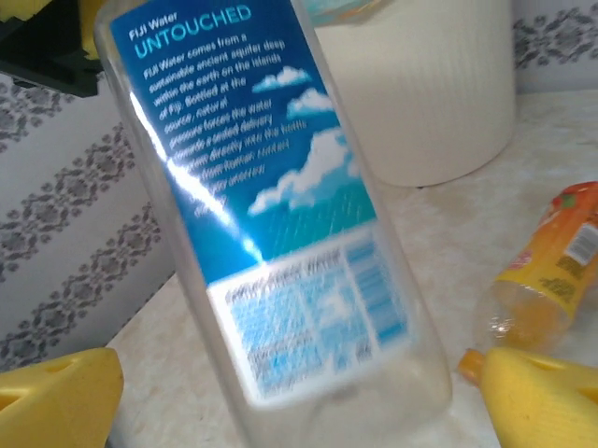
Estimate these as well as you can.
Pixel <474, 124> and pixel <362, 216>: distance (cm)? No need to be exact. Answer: 42
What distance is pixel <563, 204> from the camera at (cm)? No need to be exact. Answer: 32
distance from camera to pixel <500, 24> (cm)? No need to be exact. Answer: 39
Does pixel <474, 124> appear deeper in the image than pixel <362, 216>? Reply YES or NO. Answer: YES
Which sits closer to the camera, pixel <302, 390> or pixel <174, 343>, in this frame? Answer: pixel <302, 390>
